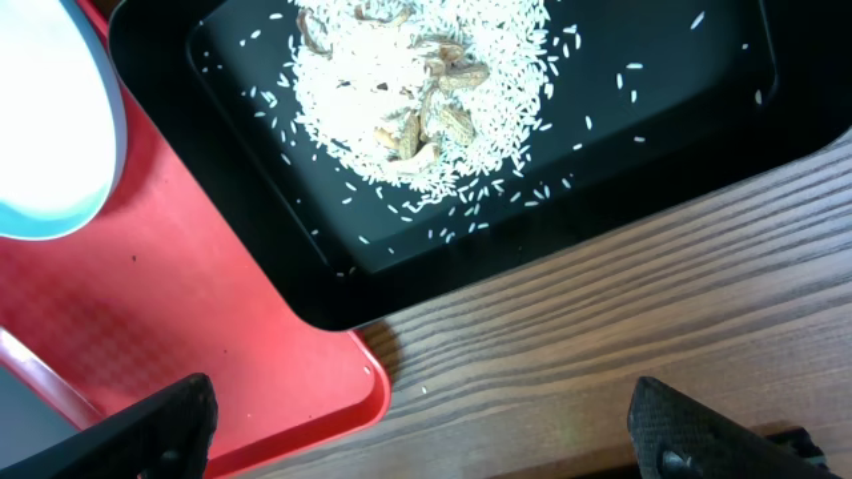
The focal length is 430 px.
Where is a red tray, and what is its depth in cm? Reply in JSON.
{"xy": [201, 347], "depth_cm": 32.4}
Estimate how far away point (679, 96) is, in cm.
19.9
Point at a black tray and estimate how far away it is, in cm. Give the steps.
Pixel: (666, 121)
Edge pixels: (187, 165), (779, 165)
Span in the image = 779 - 187 = 592 px
Physical span ~ 26.6 cm
Distance from the camera = focal length * physical span / span in the image = 430 * 26.6 / 592 = 19.3 cm
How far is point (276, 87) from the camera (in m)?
0.23
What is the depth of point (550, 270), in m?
0.25
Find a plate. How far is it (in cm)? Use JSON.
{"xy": [47, 121], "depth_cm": 25.8}
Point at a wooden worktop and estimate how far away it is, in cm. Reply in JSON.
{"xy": [599, 334], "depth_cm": 26.4}
